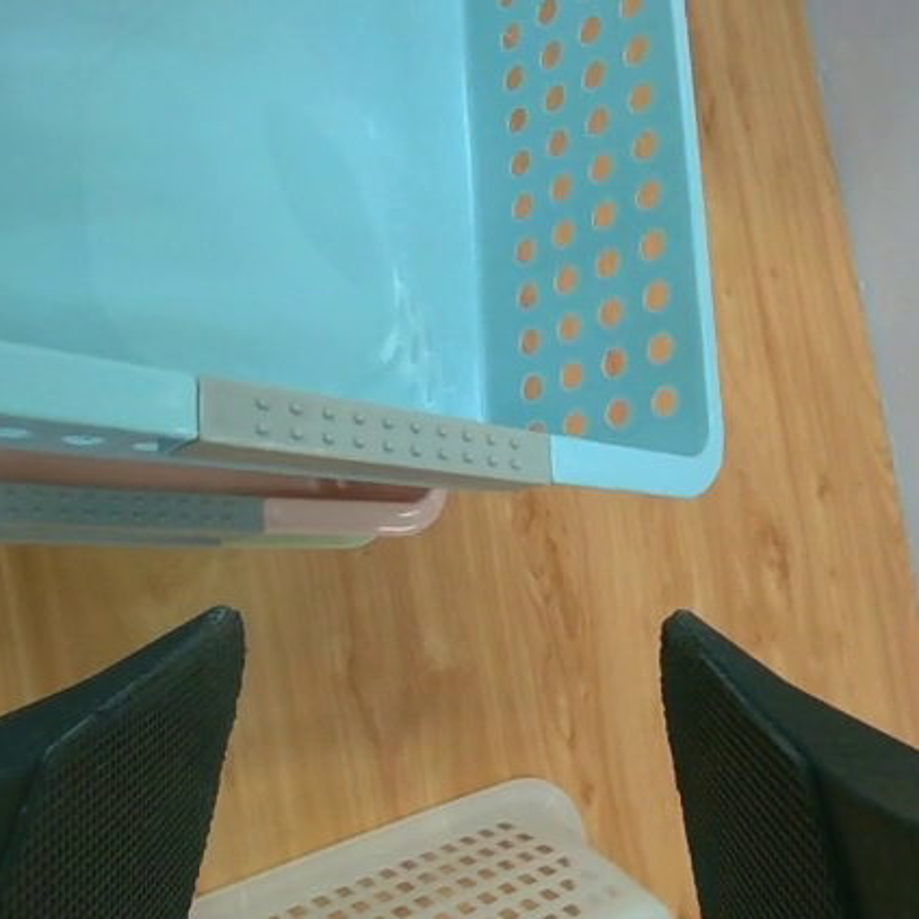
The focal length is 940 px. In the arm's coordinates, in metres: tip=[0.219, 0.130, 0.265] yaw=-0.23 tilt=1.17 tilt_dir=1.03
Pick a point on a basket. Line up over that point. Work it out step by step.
Basket: at (287, 237)
Going straight down, the gripper lands at: (73, 672)
Offset right in the picture ≈ 0.012 m
Offset up in the picture ≈ 0.116 m
Picture right, in the arm's axes = (cos(yaw), sin(yaw)) = (cos(-0.23), sin(-0.23)) = (0.974, -0.228)
Picture up, in the arm's axes = (-sin(yaw), cos(yaw)) = (0.228, 0.974)
Move = offset right × picture right + offset up × picture up = 0.012 × (0.974, -0.228) + 0.116 × (0.228, 0.974) = (0.038, 0.110) m
New position = tip + move = (0.219, 0.130) + (0.038, 0.110) = (0.257, 0.240) m
Distance to move = √(0.038² + 0.110²) = 0.116 m
Lined up to begin with (within 0.02 m)? 0.116 ≥ 0.02, so no
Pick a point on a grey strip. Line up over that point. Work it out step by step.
Grey strip: at (267, 428)
Going straight down, the gripper lands at: (73, 672)
Offset right in the picture ≈ -0.027 m, after correcting for the viewing angle (in raw pixels, the point is right of the landing spot)
Offset up in the picture ≈ 0.033 m
Picture right, in the arm's axes = (cos(yaw), sin(yaw)) = (cos(-0.23), sin(-0.23)) = (0.974, -0.228)
Picture up, in the arm's axes = (-sin(yaw), cos(yaw)) = (0.228, 0.974)
Move = offset right × picture right + offset up × picture up = -0.027 × (0.974, -0.228) + 0.033 × (0.228, 0.974) = (-0.019, 0.038) m
New position = tip + move = (0.219, 0.130) + (-0.019, 0.038) = (0.200, 0.168) m
Distance to move = √((-0.019)² + 0.038²) = 0.042 m
Lined up to begin with (within 0.02 m)? 0.042 ≥ 0.02, so no
